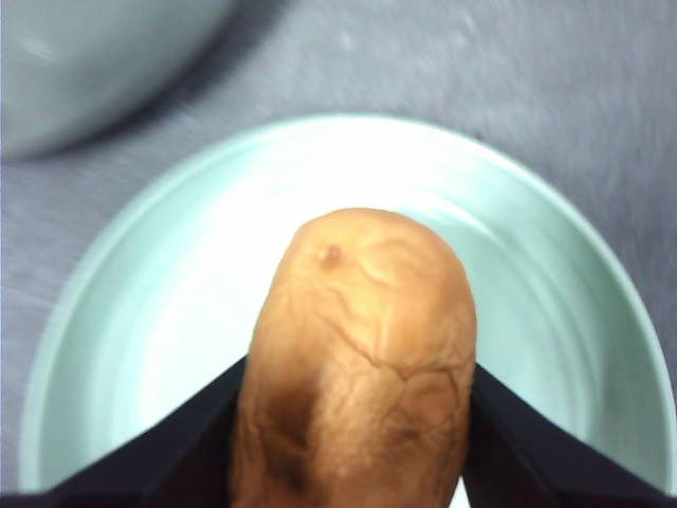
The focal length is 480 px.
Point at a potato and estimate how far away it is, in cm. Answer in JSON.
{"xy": [353, 402], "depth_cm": 8.5}
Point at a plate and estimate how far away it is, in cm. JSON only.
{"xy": [156, 312], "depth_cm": 18.4}
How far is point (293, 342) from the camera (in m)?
0.091
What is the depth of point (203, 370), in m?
0.178
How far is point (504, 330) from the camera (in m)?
0.165
